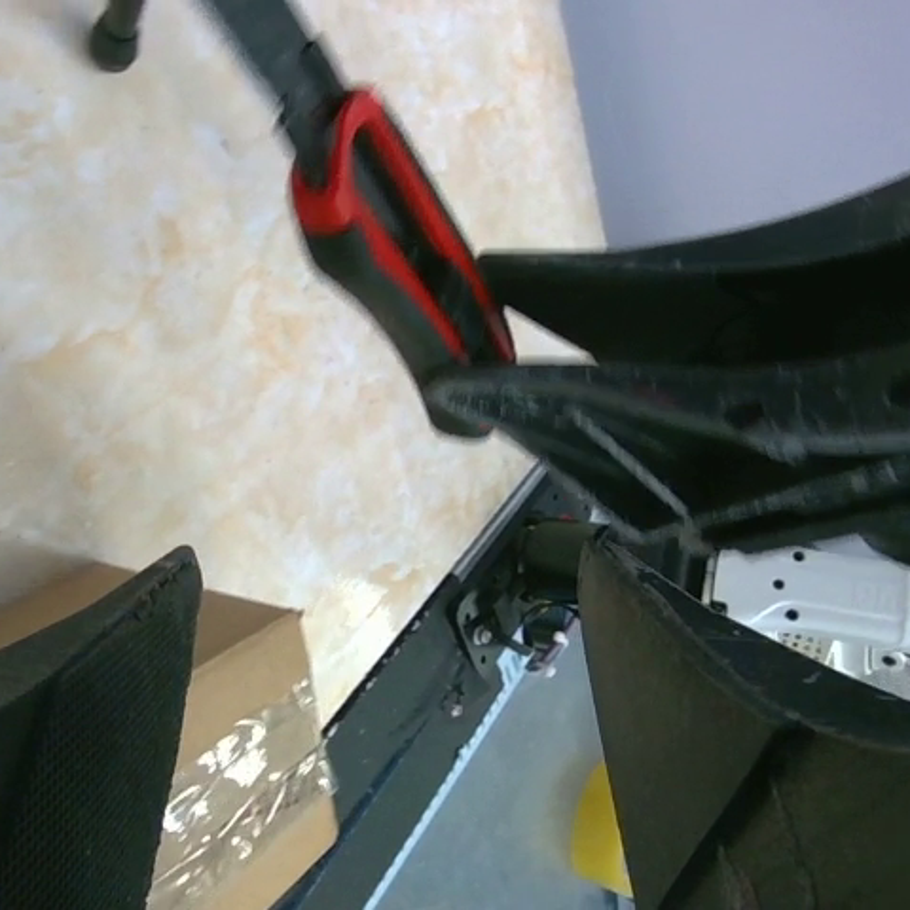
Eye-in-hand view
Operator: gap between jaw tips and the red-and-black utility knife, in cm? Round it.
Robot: 7 cm
